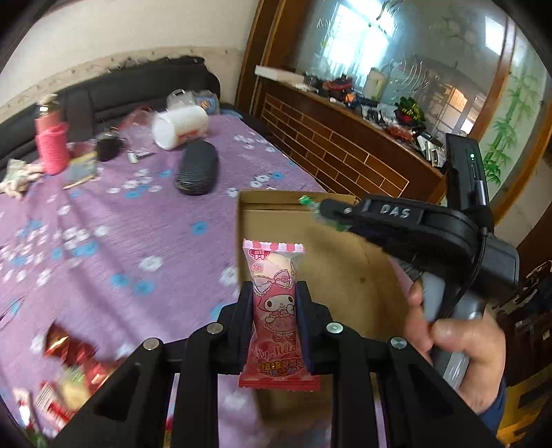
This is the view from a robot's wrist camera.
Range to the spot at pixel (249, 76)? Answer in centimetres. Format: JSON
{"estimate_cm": 125.2}
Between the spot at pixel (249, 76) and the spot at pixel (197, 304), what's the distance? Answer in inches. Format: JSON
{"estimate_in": 63.2}
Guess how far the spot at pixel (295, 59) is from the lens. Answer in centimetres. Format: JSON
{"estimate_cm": 108.6}
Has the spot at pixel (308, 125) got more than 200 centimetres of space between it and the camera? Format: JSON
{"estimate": false}
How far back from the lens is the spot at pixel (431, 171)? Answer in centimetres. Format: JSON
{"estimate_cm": 62.9}
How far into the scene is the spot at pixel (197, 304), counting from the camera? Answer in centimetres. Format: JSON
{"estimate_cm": 22.0}
